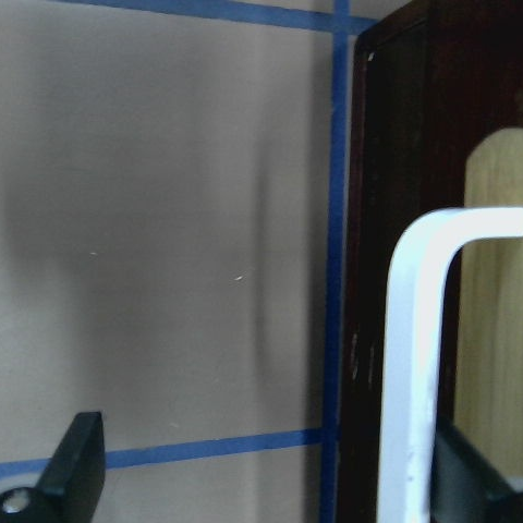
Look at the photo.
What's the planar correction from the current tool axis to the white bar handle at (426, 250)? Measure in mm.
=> Jog 47 millimetres right and 45 millimetres up.
